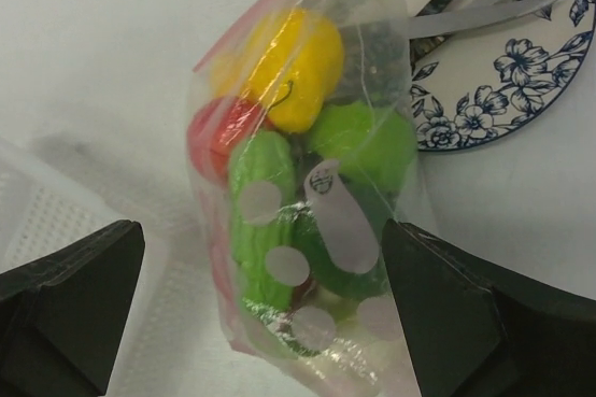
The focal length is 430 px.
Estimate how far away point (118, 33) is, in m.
0.45
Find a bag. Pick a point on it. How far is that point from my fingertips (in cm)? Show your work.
Where the fingertips would meet: pixel (255, 223), depth ≈ 14.9 cm
Bag: pixel (302, 143), depth ≈ 26.1 cm
Forward = object depth - fingertip depth = 26.1 - 14.9 = 11.2 cm
Right of the fingertips ≈ 2.7 cm
Down from the fingertips ≈ -3.5 cm
Distance = sqrt(forward^2 + right^2 + down^2) = sqrt(11.2^2 + 2.7^2 + (-3.5)^2) = 12.0 cm
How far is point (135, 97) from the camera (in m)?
0.44
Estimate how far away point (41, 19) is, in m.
0.49
